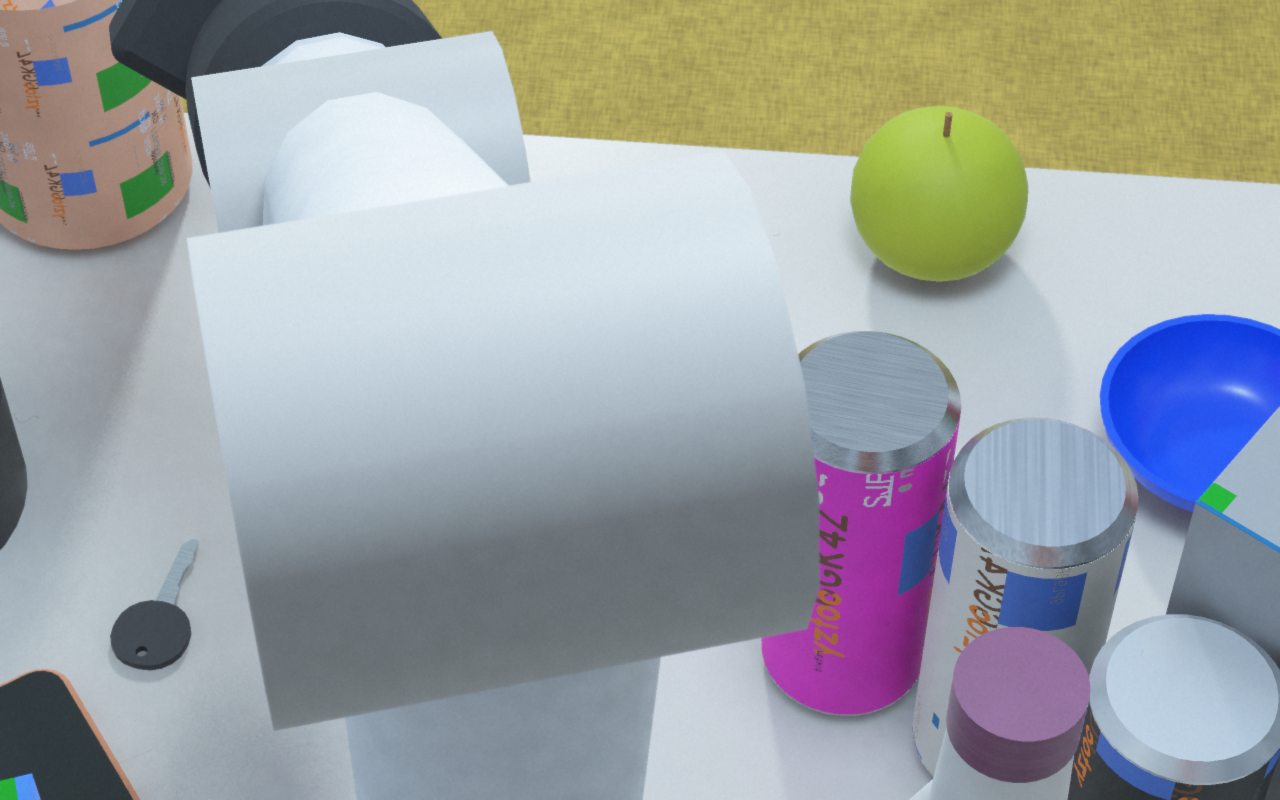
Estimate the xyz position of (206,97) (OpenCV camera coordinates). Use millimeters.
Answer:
(-98, -68, 595)

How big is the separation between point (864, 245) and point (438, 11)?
119.3cm

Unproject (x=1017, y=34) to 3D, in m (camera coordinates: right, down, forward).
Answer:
(0.301, -0.291, 2.099)

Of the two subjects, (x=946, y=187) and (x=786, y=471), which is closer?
(x=786, y=471)

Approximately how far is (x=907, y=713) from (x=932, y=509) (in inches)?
4.01

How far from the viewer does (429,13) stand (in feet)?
6.93

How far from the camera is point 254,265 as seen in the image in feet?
1.07

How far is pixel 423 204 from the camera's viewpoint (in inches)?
13.36

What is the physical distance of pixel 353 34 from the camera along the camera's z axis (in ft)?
2.23

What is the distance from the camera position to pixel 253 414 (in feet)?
1.03

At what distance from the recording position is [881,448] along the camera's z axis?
2.438ft

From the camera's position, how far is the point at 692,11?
211.6 centimetres

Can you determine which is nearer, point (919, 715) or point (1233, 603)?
point (1233, 603)

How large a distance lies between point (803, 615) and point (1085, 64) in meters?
1.79

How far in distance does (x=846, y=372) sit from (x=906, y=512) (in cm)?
4.4

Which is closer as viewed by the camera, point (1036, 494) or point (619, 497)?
point (619, 497)

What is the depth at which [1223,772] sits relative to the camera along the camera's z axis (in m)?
0.68
